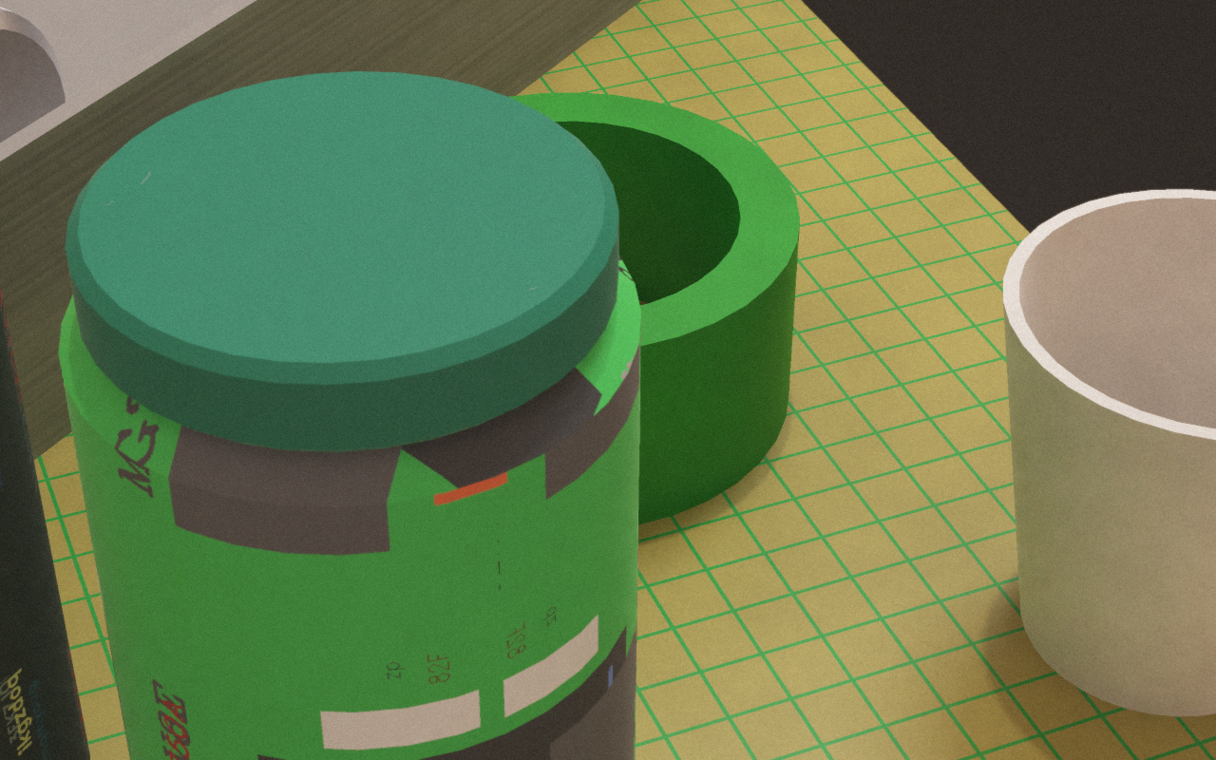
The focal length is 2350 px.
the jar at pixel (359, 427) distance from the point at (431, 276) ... 0.025 m.
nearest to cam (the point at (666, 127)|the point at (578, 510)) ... The point at (578, 510).
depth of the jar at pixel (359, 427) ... 0.309 m.
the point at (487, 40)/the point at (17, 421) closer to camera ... The point at (17, 421).
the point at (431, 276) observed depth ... 0.319 m.
